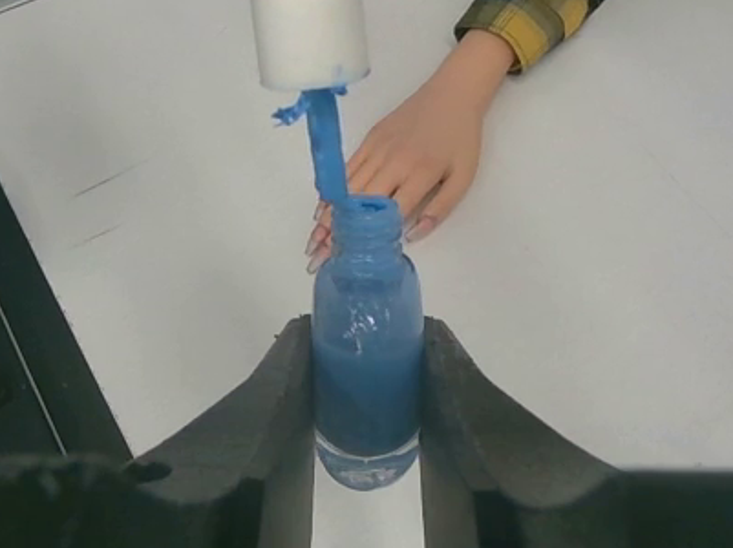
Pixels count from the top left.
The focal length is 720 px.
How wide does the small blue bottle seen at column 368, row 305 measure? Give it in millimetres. about 19 mm
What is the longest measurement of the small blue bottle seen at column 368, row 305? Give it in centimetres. about 5.3 cm
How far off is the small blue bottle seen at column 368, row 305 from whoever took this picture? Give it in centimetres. about 11.8 cm
